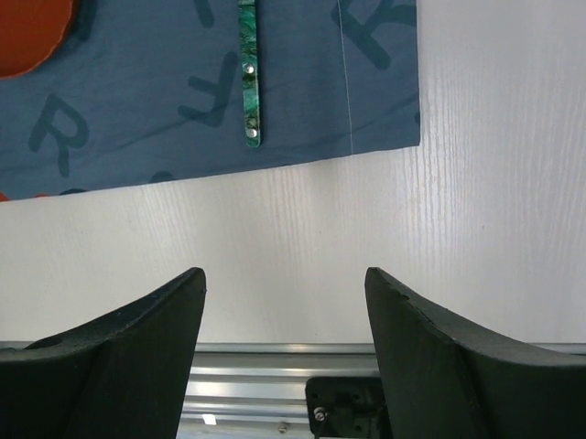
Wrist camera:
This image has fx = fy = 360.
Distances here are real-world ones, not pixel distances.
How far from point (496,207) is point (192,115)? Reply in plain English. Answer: About 25 cm apart.
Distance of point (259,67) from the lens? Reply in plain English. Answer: Its depth is about 26 cm.
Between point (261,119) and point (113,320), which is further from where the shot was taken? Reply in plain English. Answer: That would be point (261,119).
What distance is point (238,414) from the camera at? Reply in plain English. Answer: Around 39 cm.
